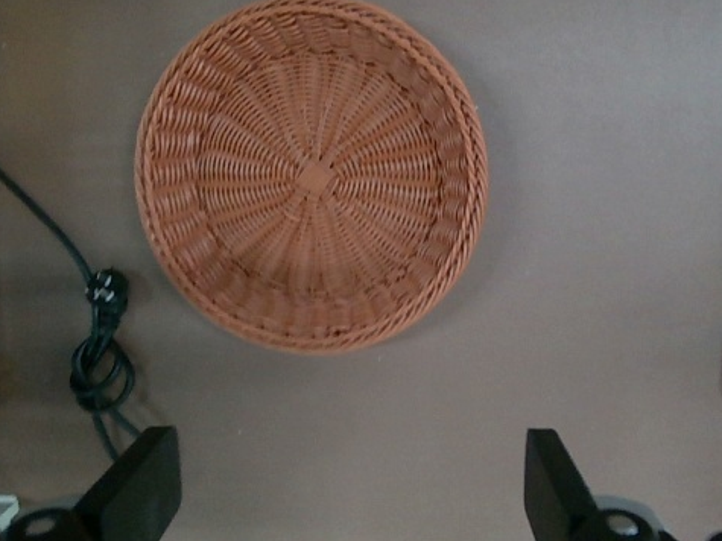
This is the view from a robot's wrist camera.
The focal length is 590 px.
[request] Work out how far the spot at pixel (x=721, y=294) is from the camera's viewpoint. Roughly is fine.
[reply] In camera coordinates, the spot at pixel (x=721, y=294) has a depth of 0.52 metres.
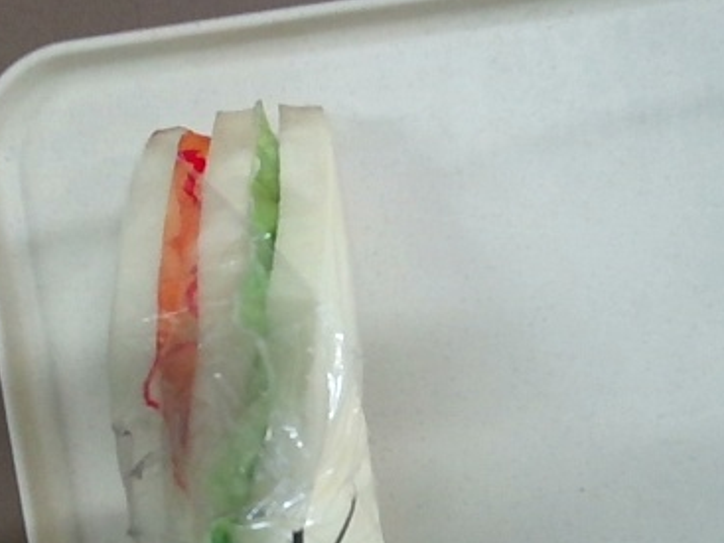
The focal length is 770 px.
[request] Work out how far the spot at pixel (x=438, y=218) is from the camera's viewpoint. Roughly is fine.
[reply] In camera coordinates, the spot at pixel (x=438, y=218) has a depth of 0.22 metres.
